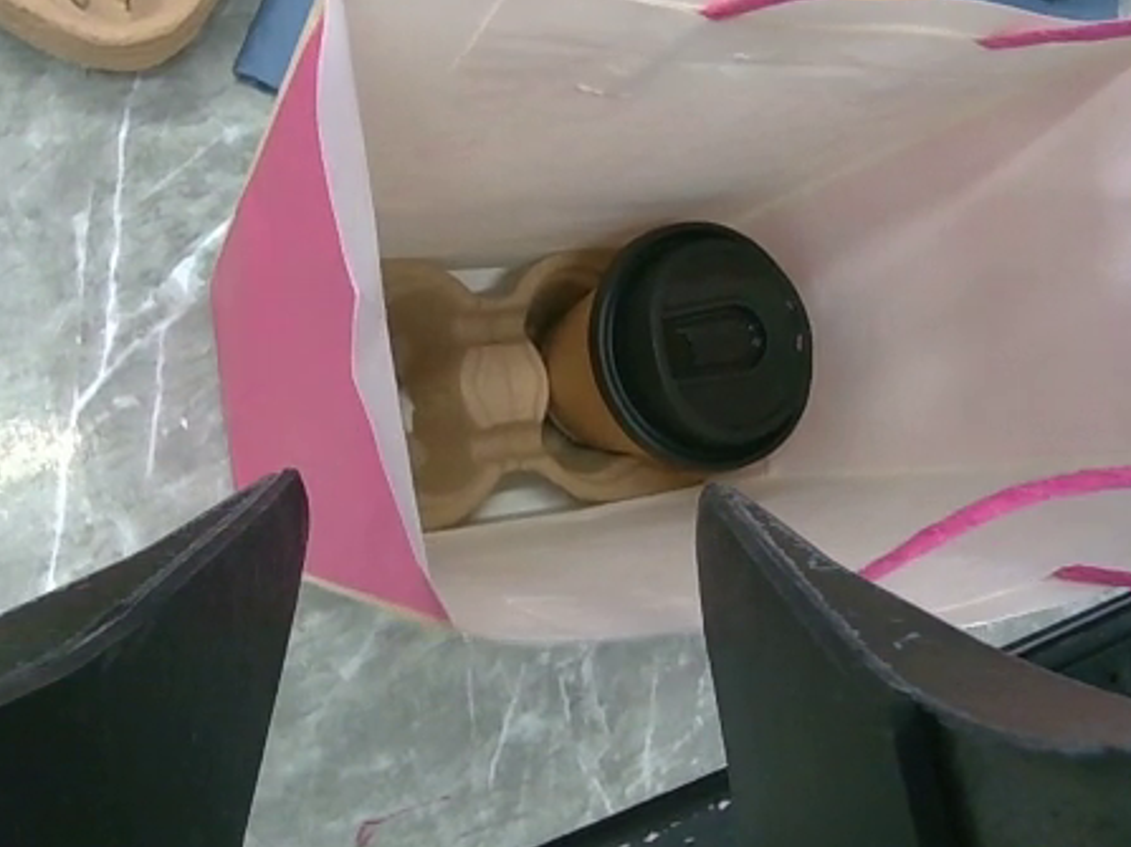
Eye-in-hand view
What would you say the width of the takeout coffee at (679, 365) is? [cm] Digits only.
9.2

